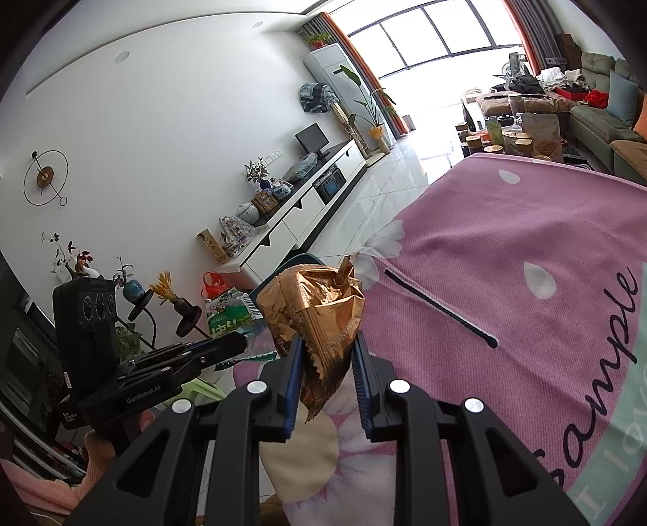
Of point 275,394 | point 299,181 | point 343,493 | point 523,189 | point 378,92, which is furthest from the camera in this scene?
point 378,92

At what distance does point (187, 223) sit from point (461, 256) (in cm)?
179.9

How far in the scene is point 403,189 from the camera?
1.90 meters

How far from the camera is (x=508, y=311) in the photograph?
12.8cm

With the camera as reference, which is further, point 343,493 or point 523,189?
point 523,189

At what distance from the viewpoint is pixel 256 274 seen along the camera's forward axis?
5.281ft

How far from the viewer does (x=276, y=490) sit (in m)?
0.12

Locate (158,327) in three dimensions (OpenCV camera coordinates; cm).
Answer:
(-113.0, 32.0, 136.7)

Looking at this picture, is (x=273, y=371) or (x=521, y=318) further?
(x=521, y=318)

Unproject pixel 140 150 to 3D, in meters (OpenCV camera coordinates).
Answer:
(-1.340, -0.928, 1.220)

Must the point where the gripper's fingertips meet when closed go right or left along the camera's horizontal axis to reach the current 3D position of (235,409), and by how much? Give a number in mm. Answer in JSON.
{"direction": "left", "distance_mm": 29}

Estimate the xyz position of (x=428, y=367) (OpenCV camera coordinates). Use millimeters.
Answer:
(62, 53, 137)

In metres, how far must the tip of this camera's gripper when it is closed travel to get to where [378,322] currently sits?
0.07

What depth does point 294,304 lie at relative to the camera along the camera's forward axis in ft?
0.38

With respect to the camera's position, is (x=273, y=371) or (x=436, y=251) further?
(x=436, y=251)

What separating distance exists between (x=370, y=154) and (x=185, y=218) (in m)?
2.33

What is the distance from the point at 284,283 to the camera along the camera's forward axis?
0.400 feet

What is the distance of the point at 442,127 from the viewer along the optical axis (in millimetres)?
2570

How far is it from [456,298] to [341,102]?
3216 millimetres

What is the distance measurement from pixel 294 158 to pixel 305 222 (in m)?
0.86

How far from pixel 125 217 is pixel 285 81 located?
2260 millimetres

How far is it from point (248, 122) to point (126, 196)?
1.27 m

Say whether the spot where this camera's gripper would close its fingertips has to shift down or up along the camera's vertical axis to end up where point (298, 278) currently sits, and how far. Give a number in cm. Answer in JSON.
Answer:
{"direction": "up", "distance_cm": 3.7}

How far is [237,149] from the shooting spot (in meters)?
1.81

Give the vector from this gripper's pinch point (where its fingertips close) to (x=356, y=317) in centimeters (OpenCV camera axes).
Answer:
(1.3, -1.8, -1.0)

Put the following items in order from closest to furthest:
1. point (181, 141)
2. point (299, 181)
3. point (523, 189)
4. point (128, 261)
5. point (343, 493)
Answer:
point (343, 493) < point (523, 189) < point (128, 261) < point (181, 141) < point (299, 181)

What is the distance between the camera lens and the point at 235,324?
0.20 metres
